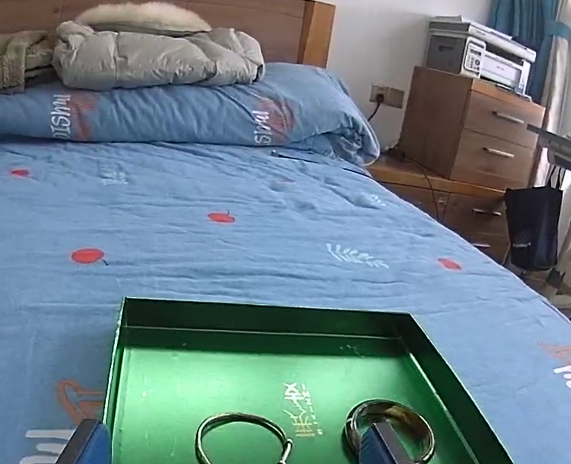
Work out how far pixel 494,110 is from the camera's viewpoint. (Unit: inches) 66.7 inches.
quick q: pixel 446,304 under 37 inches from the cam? Yes.
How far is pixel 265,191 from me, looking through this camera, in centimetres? 91.6 centimetres.
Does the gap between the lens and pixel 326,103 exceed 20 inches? Yes.
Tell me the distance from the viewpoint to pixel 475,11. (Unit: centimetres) 193.1 centimetres.
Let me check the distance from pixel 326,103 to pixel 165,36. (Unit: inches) 20.1 inches.
